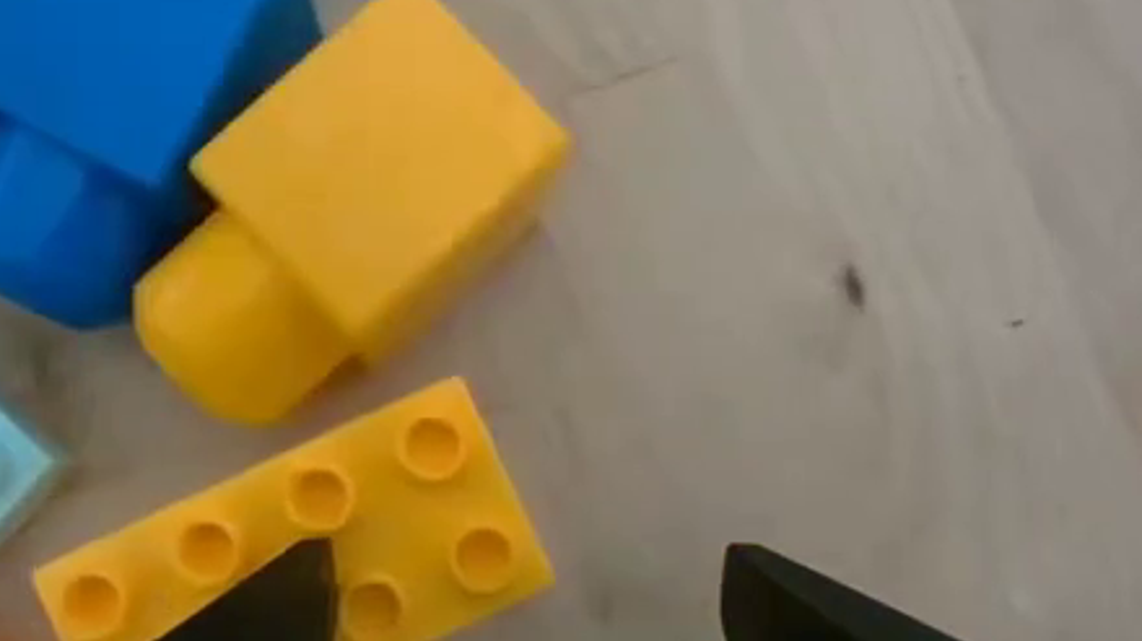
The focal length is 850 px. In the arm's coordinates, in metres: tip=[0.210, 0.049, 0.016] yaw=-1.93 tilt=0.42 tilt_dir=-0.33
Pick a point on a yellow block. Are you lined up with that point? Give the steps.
Yellow block: at (349, 211)
Where the gripper would land: (536, 578)
Error right in the image ≈ -0.023 m
Error up in the image ≈ 0.045 m
Image right, in the arm's axes = (cos(yaw), sin(yaw)) = (cos(-1.93), sin(-1.93)) = (-0.352, -0.936)
Image up, in the arm's axes = (-sin(yaw), cos(yaw)) = (0.936, -0.352)
Move = error right × image right + error up × image up = -0.023 × (-0.352, -0.936) + 0.045 × (0.936, -0.352) = (0.050, 0.006) m
Target = tip + move = (0.210, 0.049) + (0.050, 0.006) = (0.260, 0.055) m
Length of the move = √(0.050² + 0.006²) = 0.050 m
Lined up (within 0.02 m)? 0.050 ≥ 0.02, so no
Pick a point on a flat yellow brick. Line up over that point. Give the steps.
Flat yellow brick: at (375, 528)
Where the gripper would land: (536, 578)
Error right in the image ≈ -0.022 m
Error up in the image ≈ 0.007 m
Image right, in the arm's axes = (cos(yaw), sin(yaw)) = (cos(-1.93), sin(-1.93)) = (-0.352, -0.936)
Image up, in the arm's axes = (-sin(yaw), cos(yaw)) = (0.936, -0.352)
Move = error right × image right + error up × image up = -0.022 × (-0.352, -0.936) + 0.007 × (0.936, -0.352) = (0.014, 0.018) m
Target = tip + move = (0.210, 0.049) + (0.014, 0.018) = (0.224, 0.067) m
Length of the move = √(0.014² + 0.018²) = 0.023 m
Lined up to begin with (within 0.02 m)? 0.023 ≥ 0.02, so no
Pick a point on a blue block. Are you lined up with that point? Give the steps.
Blue block: at (11, 92)
Where the gripper would land: (536, 578)
Error right in the image ≈ -0.064 m
Error up in the image ≈ 0.058 m
Image right, in the arm's axes = (cos(yaw), sin(yaw)) = (cos(-1.93), sin(-1.93)) = (-0.352, -0.936)
Image up, in the arm's axes = (-sin(yaw), cos(yaw)) = (0.936, -0.352)
Move = error right × image right + error up × image up = -0.064 × (-0.352, -0.936) + 0.058 × (0.936, -0.352) = (0.077, 0.039) m
Target = tip + move = (0.210, 0.049) + (0.077, 0.039) = (0.287, 0.088) m
Length of the move = √(0.077² + 0.039²) = 0.086 m
Lined up (within 0.02 m)? 0.086 ≥ 0.02, so no
